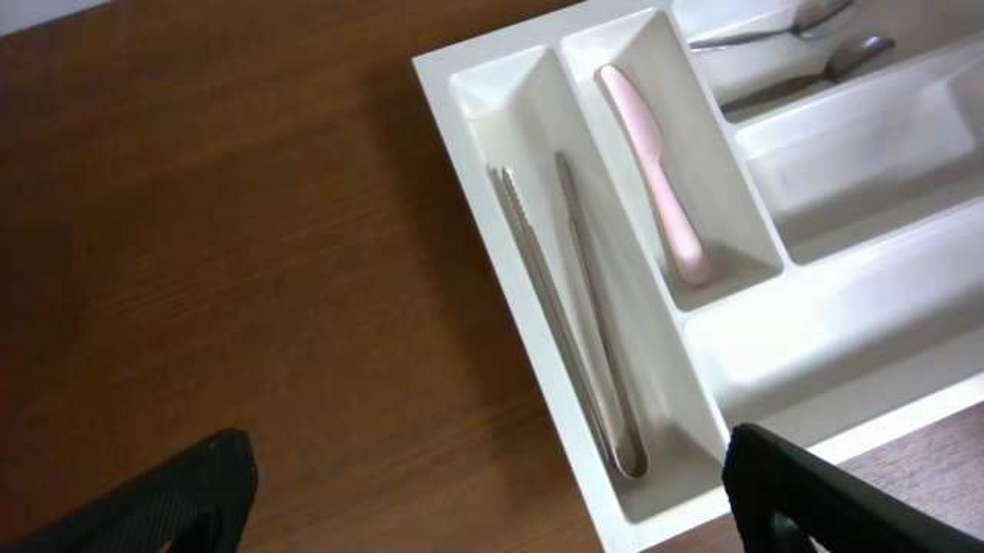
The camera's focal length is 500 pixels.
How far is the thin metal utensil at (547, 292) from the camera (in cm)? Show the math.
Real size ≈ 23.9 cm
Endpoints: (489, 169), (636, 478)
Size in pixels = √((636 - 489)² + (478 - 169)²) = 342 px
Depth = focal length × real size / size in pixels = 500 × 23.9 / 342 = 34.9 cm
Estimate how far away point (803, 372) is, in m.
0.352
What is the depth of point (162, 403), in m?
0.333
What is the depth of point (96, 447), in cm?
32.7
